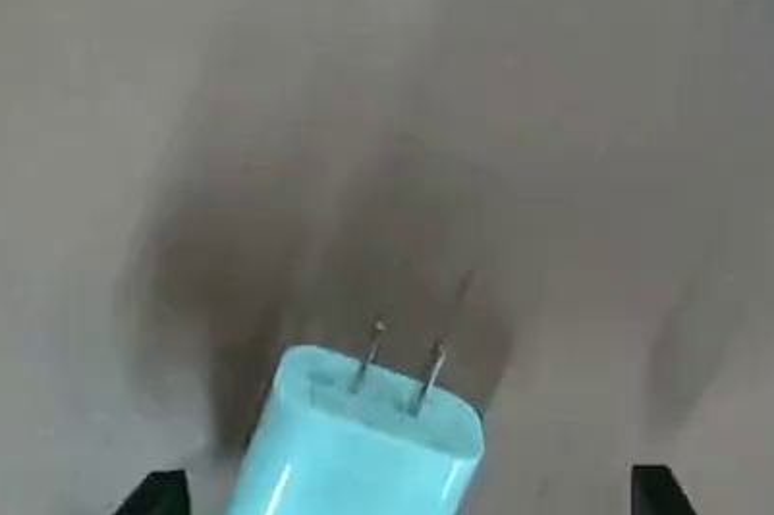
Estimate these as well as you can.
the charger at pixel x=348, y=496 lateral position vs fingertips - 1.2 cm left.
